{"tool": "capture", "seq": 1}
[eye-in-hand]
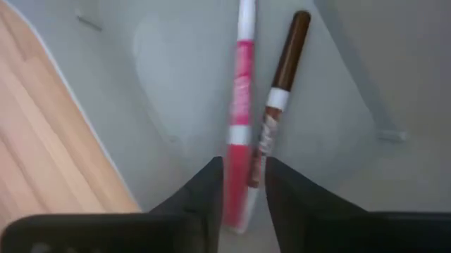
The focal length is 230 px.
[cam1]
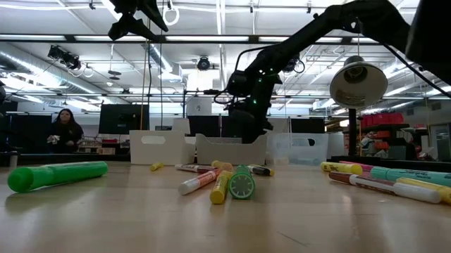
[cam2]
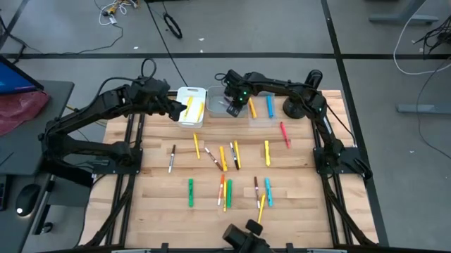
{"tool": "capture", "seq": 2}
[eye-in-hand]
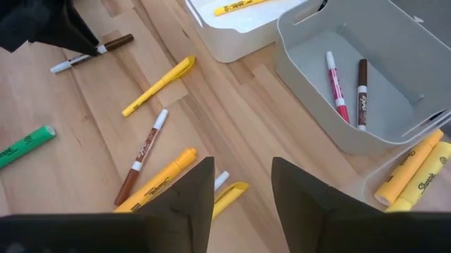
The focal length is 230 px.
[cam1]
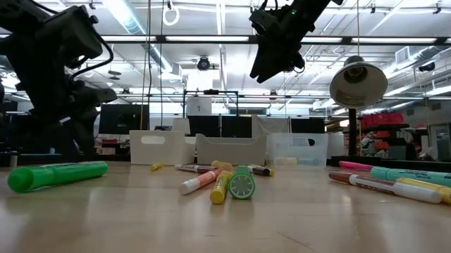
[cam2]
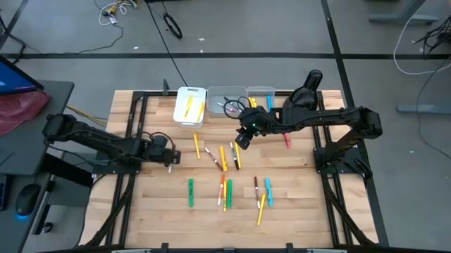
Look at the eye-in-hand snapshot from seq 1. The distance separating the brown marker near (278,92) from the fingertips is 0.051 metres.
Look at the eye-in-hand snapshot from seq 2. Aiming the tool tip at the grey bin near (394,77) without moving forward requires 0.225 metres right and 0.011 metres up.
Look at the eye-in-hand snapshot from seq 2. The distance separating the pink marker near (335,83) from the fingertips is 0.264 metres.
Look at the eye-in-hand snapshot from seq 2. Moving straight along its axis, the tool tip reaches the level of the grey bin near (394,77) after 0.221 metres.
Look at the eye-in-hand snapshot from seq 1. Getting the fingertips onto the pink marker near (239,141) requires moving 0.002 metres left, 0.003 metres up and 0.022 metres forward.
